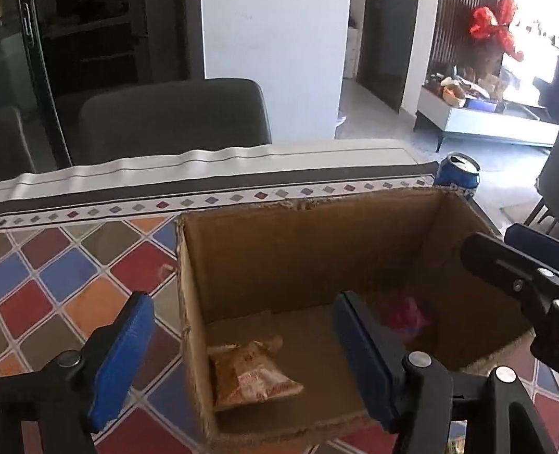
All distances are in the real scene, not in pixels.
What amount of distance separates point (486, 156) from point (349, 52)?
5.958 feet

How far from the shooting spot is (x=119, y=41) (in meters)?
2.364

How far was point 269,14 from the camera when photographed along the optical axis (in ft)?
3.375

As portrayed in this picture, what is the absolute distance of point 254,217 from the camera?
0.216 meters

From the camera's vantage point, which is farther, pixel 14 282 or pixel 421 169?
pixel 421 169

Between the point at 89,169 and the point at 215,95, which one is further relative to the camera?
the point at 215,95

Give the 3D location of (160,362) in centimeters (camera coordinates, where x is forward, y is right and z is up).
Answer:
(27.3, -11.1, -13.2)

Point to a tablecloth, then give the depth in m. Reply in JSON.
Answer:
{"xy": [28, 301], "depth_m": 0.293}

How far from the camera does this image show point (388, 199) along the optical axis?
24.0cm

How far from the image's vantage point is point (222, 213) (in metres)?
0.209

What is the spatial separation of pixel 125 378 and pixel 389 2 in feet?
11.228

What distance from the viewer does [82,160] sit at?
518 millimetres

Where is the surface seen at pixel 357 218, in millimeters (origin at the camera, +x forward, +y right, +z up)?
(243, 60, 6)

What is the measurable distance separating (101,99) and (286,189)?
1.261ft

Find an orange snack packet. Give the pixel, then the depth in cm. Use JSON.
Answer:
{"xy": [252, 375], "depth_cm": 22.6}

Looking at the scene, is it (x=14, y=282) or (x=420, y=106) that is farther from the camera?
(x=420, y=106)

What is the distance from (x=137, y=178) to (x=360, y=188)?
36.6cm

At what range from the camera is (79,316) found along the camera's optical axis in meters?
0.294

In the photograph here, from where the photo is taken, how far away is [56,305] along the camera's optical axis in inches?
11.71

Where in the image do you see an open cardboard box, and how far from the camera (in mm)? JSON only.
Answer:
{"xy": [300, 244], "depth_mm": 248}
